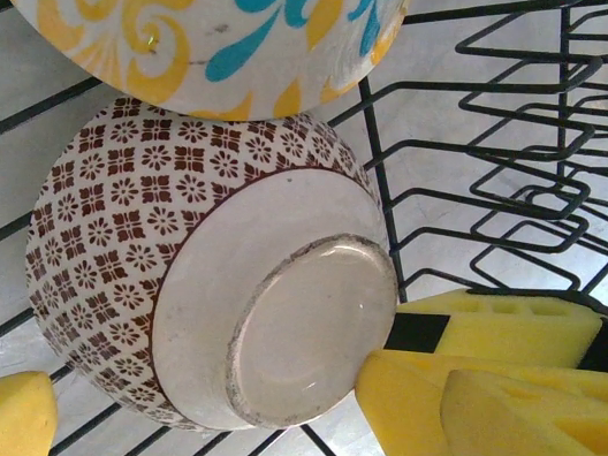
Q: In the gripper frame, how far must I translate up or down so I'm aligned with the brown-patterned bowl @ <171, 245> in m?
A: 0.027 up
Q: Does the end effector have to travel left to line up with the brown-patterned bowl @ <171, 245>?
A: yes
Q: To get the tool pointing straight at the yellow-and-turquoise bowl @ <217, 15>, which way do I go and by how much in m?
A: 0.006 to the left / 0.070 up
